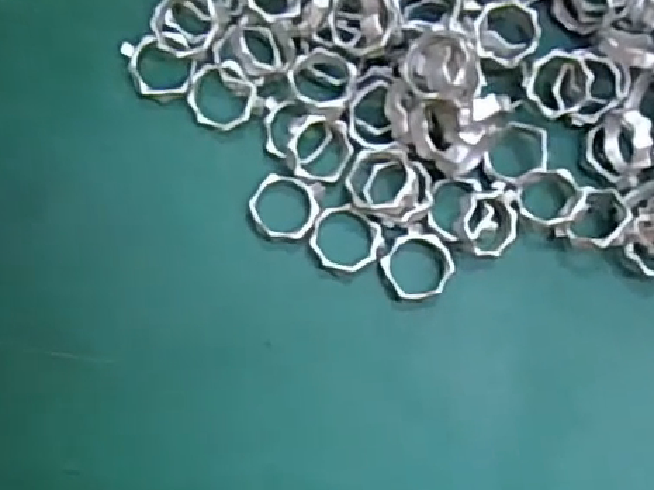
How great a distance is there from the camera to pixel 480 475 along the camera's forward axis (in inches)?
9.66

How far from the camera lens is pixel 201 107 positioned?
0.25 meters

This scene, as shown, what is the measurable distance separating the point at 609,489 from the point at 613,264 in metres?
0.07

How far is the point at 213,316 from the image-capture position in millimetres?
248

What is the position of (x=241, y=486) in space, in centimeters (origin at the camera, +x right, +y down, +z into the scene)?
(-2.6, 7.4, 24.2)

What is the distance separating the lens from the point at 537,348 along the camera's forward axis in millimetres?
252

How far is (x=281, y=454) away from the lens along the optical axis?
0.24m

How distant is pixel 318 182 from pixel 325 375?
60 millimetres

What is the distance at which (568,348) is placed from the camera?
0.830 ft

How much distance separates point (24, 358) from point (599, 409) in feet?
0.59

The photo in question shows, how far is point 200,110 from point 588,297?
137 millimetres

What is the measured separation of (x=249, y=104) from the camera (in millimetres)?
245

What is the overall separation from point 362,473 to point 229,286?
2.80 inches

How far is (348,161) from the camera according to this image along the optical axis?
24.8cm

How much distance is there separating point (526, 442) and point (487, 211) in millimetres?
73

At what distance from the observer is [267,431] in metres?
0.24

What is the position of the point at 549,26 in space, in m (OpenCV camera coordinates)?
(0.075, -0.074, 0.270)

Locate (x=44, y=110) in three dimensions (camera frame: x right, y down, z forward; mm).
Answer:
(-89, -42, 250)
